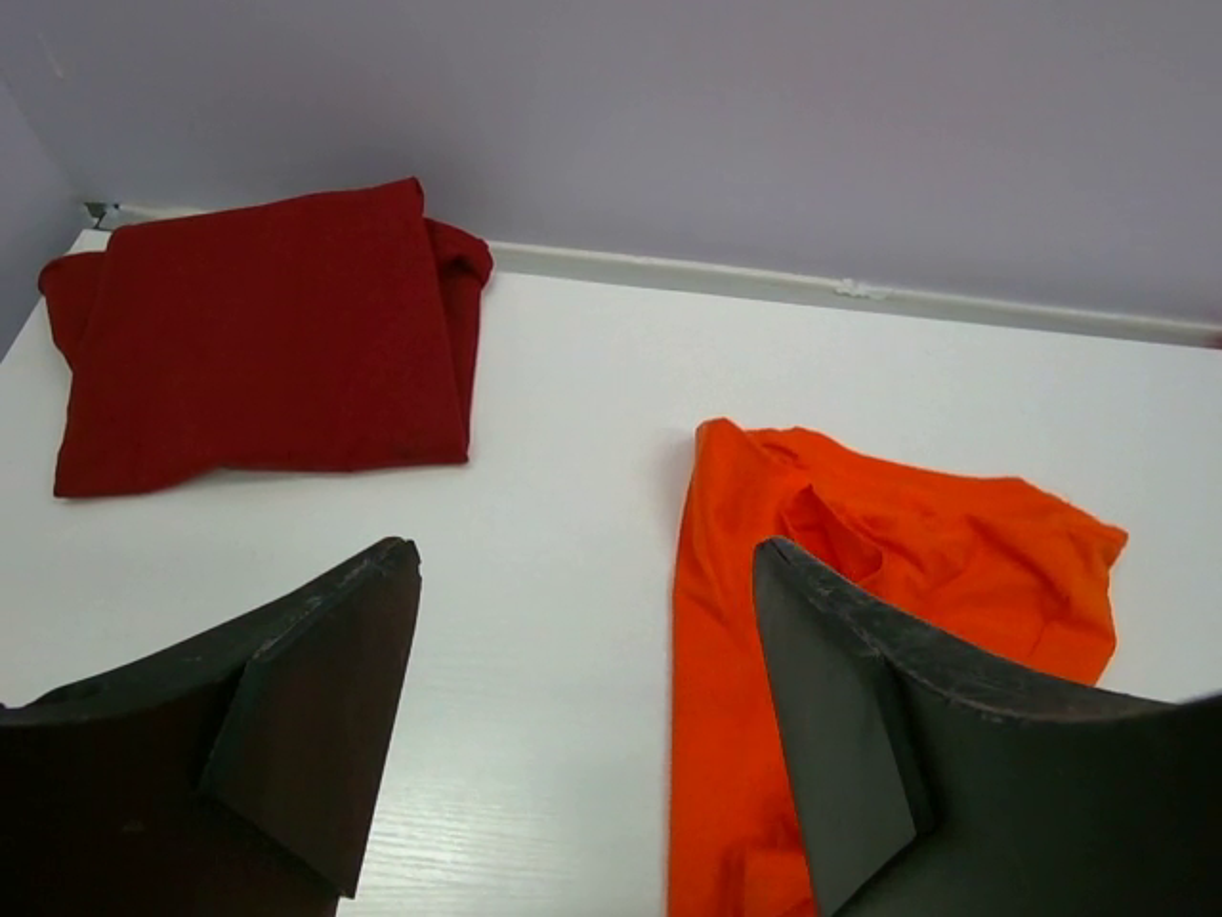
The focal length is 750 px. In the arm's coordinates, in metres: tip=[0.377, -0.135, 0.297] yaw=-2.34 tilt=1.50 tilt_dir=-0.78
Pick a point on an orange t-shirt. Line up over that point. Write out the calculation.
Orange t-shirt: at (990, 558)
Where the gripper would land: (544, 817)
Gap right in the picture ≈ 0.274 m
Gap up in the picture ≈ 0.150 m
Picture right, in the arm's axes = (cos(yaw), sin(yaw)) = (cos(-2.34), sin(-2.34)) = (-0.696, -0.718)
Picture up, in the arm's axes = (-sin(yaw), cos(yaw)) = (0.718, -0.696)
Move = gap right * picture right + gap up * picture up = 0.274 * (-0.696, -0.718) + 0.150 * (0.718, -0.696) = (-0.083, -0.301) m
Target = tip + move = (0.377, -0.135) + (-0.083, -0.301) = (0.294, -0.436) m
Distance to move = sqrt((-0.083)^2 + (-0.301)^2) = 0.312 m
Lined up already (within 0.02 m)? 0.312 >= 0.02, so no
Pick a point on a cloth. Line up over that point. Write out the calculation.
Cloth: at (287, 335)
Where the gripper would land: (544, 817)
Gap right in the picture ≈ -0.180 m
Gap up in the picture ≈ 0.275 m
Picture right, in the arm's axes = (cos(yaw), sin(yaw)) = (cos(-2.34), sin(-2.34)) = (-0.696, -0.718)
Picture up, in the arm's axes = (-sin(yaw), cos(yaw)) = (0.718, -0.696)
Move = gap right * picture right + gap up * picture up = -0.180 * (-0.696, -0.718) + 0.275 * (0.718, -0.696) = (0.323, -0.062) m
Target = tip + move = (0.377, -0.135) + (0.323, -0.062) = (0.700, -0.197) m
Distance to move = sqrt(0.323^2 + (-0.062)^2) = 0.329 m
Lined up already (within 0.02 m)? 0.329 >= 0.02, so no
